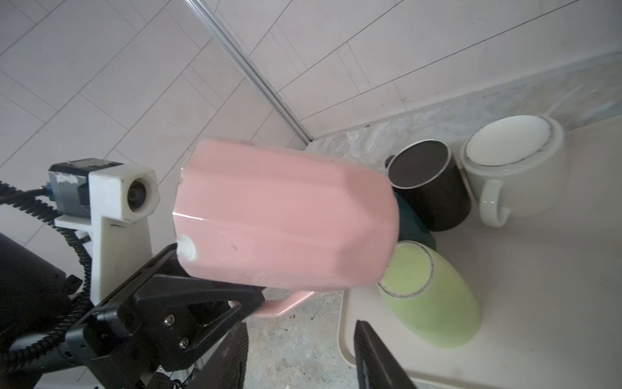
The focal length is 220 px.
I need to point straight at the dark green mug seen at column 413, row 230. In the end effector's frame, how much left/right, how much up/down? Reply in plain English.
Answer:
Aligning the claw with the dark green mug seen at column 413, row 230 in the gripper frame takes 14.1 centimeters to the right and 5.2 centimeters down.
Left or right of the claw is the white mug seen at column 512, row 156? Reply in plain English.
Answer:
Right!
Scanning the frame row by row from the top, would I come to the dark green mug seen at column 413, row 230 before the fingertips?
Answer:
Yes.
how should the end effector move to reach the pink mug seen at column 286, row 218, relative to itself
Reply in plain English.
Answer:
It's 0.4 centimeters to the left, 4.5 centimeters up and 1.7 centimeters forward.
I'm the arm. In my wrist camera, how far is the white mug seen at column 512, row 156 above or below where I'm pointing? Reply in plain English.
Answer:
A correction of 3.4 centimeters up.
